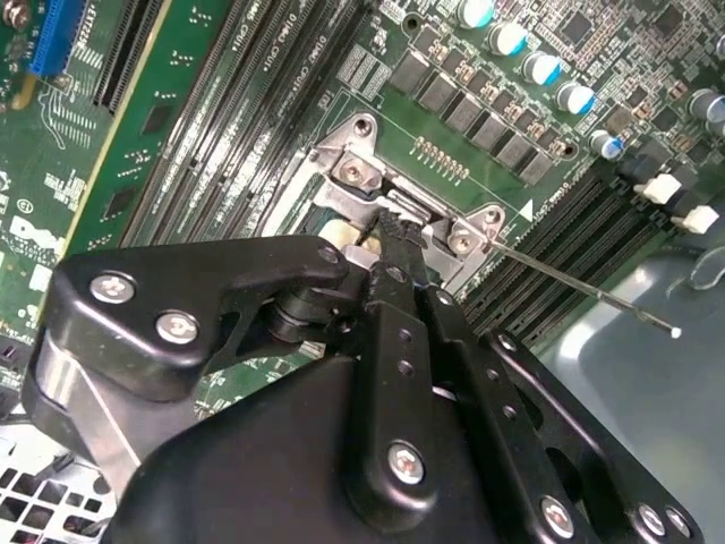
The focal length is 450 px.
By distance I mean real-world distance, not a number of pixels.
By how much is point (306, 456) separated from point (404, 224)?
0.107m

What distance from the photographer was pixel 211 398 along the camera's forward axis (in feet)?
0.671

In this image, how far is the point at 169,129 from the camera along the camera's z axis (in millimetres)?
136

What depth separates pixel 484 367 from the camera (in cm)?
9.6

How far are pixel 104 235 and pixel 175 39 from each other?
0.217 feet

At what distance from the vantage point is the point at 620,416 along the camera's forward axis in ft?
0.510

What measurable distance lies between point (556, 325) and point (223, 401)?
0.493 ft

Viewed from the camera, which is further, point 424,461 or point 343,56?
point 343,56

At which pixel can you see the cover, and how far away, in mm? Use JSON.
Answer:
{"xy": [360, 170], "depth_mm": 144}

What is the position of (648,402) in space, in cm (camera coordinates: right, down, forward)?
(9.7, 4.5, 15.0)

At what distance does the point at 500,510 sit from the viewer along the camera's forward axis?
68mm

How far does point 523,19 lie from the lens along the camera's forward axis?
0.418 feet

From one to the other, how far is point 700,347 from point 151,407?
16.2cm

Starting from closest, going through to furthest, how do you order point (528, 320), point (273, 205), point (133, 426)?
point (133, 426), point (273, 205), point (528, 320)

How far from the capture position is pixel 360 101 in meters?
0.138

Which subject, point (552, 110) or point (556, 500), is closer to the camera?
point (556, 500)

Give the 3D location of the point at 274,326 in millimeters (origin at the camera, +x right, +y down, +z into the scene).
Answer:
(-20, 14, 107)

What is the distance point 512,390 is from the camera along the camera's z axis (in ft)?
0.306
